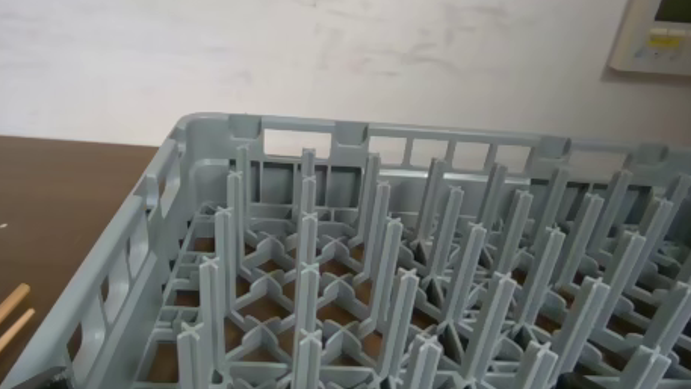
Question: What's the range from the camera to point (130, 0) in centimetres? A rough figure will do. Just the number.
Answer: 54

Question: Which one is more in the foreground, point (395, 379) or point (164, 41)?
Answer: point (395, 379)

Question: Measure how far point (558, 138) and point (395, 379) are from each other. [centimetres] A rough figure will do. Just the number.
Answer: 28

Question: What's the camera depth reading for point (218, 97) in centimetres? A rough figure will do. Just the number.
Answer: 60

Question: In terms of distance from the camera, does point (272, 368) exceed point (73, 223)?
Answer: no

